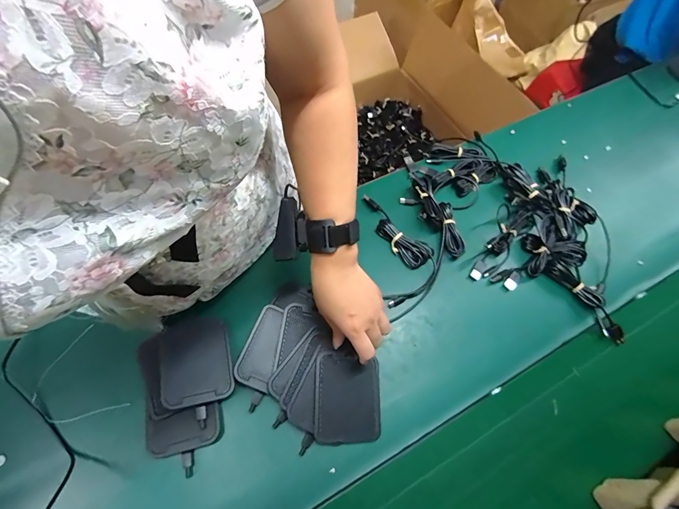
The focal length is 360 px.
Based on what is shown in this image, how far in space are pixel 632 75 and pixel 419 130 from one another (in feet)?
1.769

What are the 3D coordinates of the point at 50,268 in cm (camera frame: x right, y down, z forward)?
(-14.4, 0.7, 17.9)

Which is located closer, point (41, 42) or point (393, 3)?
point (41, 42)

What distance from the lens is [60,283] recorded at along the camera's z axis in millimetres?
185

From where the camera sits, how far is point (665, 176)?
0.663 m

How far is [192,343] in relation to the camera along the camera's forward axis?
1.450 ft

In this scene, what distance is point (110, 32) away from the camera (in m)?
0.134

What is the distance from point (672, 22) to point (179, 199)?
3.790 ft

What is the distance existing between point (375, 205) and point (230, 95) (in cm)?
38.5

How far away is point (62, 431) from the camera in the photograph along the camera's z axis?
1.341 ft

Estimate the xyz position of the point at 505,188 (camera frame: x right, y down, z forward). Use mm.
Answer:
(275, -109, 592)

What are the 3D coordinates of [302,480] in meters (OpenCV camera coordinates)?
(-0.043, 0.256, 0.407)

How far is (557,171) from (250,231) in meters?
0.533

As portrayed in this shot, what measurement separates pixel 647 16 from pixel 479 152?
714 mm

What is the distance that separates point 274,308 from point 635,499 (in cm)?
45.0

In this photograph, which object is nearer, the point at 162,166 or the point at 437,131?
the point at 162,166

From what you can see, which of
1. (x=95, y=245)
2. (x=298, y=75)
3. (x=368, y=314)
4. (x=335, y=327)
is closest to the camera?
(x=95, y=245)

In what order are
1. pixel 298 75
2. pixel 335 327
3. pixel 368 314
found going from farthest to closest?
pixel 335 327
pixel 368 314
pixel 298 75

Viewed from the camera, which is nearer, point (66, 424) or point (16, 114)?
point (16, 114)

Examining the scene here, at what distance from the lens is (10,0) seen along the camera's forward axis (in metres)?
0.114

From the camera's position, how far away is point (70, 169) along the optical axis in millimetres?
161

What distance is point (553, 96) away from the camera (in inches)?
45.13

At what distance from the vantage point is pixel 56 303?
18.7 cm
